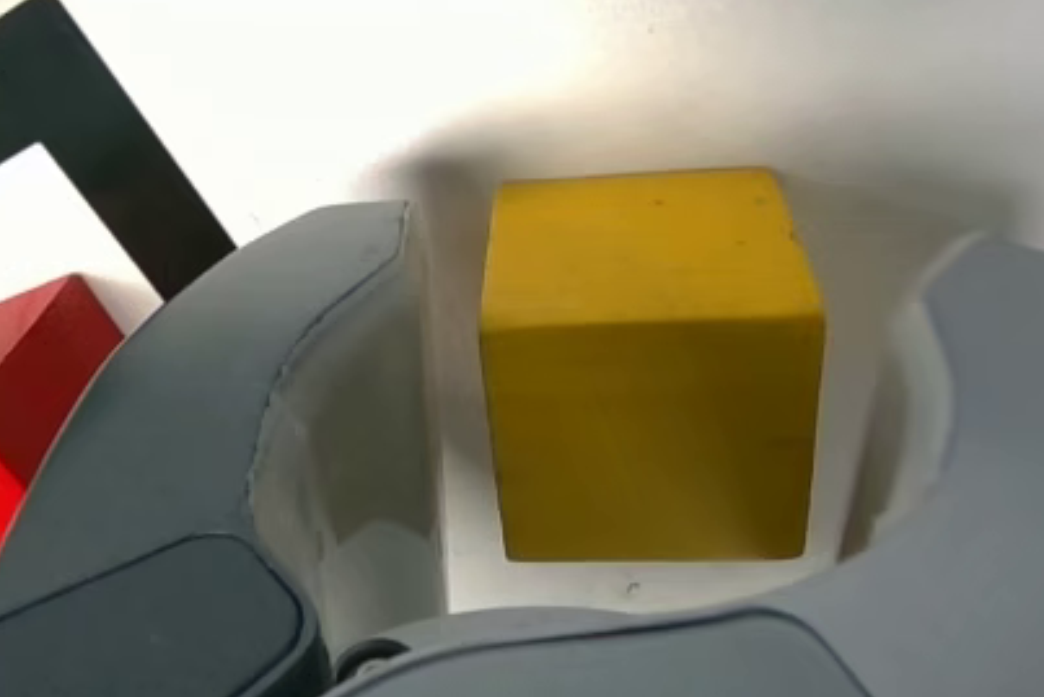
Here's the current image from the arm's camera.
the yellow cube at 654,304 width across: 3.7cm
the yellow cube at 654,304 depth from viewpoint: 11.6cm
